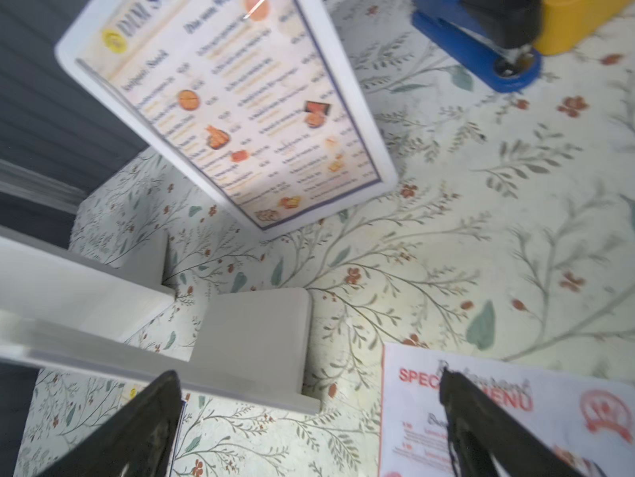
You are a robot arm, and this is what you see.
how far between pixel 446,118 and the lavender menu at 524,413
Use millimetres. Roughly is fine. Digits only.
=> 225
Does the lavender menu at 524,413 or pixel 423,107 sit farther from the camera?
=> pixel 423,107
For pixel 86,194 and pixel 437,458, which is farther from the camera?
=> pixel 86,194
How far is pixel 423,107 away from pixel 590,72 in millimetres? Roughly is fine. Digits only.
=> 122
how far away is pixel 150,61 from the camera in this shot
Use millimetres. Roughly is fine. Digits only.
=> 186
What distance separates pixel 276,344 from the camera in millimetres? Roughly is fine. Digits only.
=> 264
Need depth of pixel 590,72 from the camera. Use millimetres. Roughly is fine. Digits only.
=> 205
